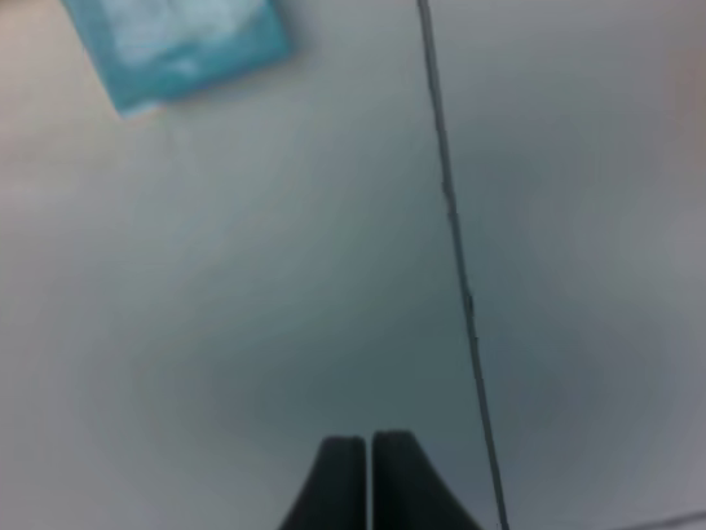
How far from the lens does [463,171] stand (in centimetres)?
22.7

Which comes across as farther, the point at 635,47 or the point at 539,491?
the point at 539,491

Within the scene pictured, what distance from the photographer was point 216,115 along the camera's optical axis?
212mm

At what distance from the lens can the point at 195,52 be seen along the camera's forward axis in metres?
0.20

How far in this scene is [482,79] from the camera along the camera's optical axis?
0.723 feet

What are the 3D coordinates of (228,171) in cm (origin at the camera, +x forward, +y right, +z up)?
(21.7, -3.4, 2.6)

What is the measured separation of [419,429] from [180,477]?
0.246 ft

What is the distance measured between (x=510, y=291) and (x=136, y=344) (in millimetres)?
112

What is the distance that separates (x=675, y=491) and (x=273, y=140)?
17.8 cm

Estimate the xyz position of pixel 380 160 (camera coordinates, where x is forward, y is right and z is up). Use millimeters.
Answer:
(223, 8, 29)

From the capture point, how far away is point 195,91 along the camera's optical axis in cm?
20.9

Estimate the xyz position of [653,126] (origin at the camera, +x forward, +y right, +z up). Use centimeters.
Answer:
(23.2, 8.7, 4.0)

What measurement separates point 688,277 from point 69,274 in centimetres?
18.5

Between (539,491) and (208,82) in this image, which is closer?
(208,82)

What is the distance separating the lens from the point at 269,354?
9.18 inches

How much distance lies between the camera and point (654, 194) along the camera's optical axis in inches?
9.39

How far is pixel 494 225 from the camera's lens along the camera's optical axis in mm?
233

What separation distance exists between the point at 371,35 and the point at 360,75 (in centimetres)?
1.1

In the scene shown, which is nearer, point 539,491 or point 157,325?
point 157,325

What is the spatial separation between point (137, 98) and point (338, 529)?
14.8 centimetres

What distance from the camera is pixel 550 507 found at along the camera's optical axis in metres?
0.26
